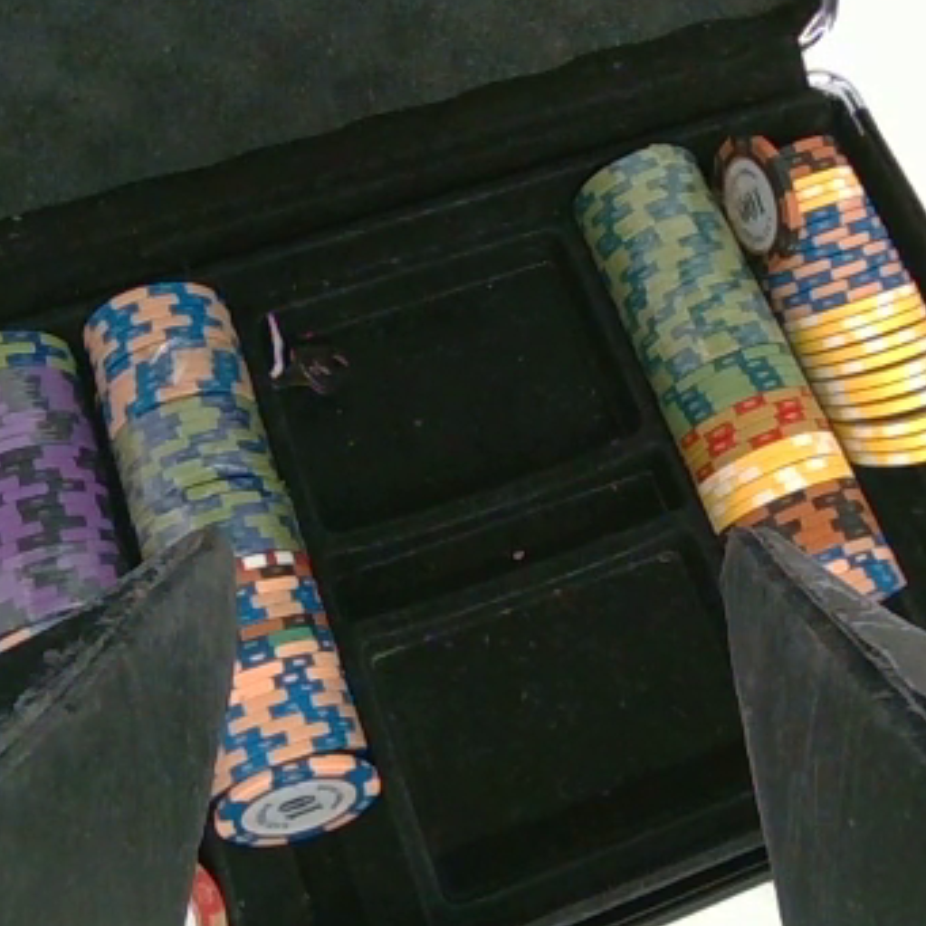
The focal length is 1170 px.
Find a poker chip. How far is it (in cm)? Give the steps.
Pixel: (202, 482)
Edge pixels: (153, 286), (306, 836)
Span in the image = √((306 - 153)² + (836 - 286)²) = 571 px
Physical span ≈ 14.6 cm
Distance from the camera = focal length × physical span / span in the image = 1170 × 14.6 / 571 = 29.9 cm
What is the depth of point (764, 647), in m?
0.13
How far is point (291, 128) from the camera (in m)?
0.33
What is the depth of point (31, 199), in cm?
32.2
